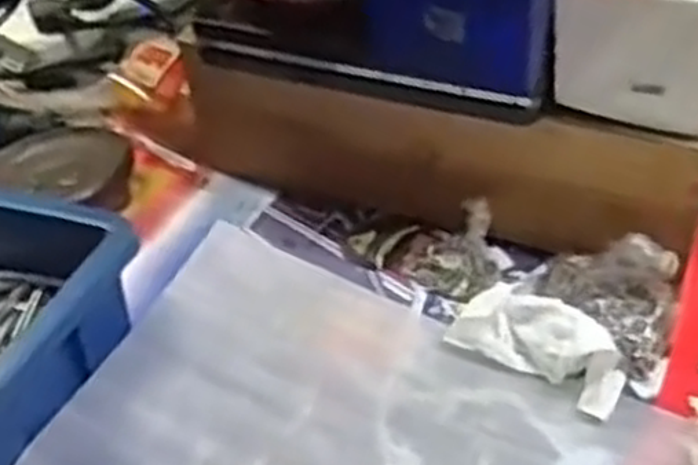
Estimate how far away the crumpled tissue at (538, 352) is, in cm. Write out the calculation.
Edge pixels: (461, 306), (623, 390)
Physical size ≈ 10.1 cm
Apparent size = √((623 − 461)² + (390 − 306)²) = 182 px
Focal length ≈ 980 px
Depth = focal length × physical size / apparent size = 980 × 10.1 / 182 = 54.4 cm
